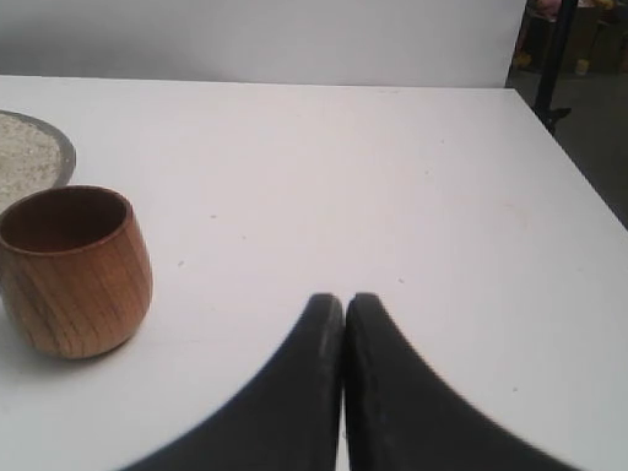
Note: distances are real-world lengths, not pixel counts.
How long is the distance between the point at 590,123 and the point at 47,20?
250.6cm

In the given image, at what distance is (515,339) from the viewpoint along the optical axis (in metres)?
0.374

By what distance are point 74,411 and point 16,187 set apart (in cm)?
19.3

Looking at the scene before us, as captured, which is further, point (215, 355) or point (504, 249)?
point (504, 249)

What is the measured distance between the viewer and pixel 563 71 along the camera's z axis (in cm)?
322.2

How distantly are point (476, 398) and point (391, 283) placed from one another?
0.100 m

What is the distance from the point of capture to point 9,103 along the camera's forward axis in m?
0.613

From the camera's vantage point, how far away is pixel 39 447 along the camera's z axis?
304 millimetres

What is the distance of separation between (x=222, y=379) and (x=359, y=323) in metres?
0.248

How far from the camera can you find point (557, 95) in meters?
2.901

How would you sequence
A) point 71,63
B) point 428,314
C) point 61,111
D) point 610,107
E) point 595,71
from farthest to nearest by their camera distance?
point 595,71 > point 610,107 > point 71,63 > point 61,111 > point 428,314

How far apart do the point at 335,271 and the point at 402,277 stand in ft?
0.153

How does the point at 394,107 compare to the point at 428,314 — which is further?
the point at 394,107

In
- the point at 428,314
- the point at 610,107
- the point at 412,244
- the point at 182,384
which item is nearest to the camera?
the point at 182,384

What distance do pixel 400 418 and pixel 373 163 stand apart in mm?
481

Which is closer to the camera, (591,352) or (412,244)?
(591,352)

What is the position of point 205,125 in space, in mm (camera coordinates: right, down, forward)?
(-107, -108, 594)

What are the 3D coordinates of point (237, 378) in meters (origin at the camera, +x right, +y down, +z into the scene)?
(-0.042, 0.078, 0.341)

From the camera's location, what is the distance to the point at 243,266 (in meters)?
0.420

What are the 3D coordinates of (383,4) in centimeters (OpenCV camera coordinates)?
(7.6, -25.5, 65.3)

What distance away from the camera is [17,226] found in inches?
12.99

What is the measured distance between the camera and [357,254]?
0.436 meters

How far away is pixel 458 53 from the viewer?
687 millimetres
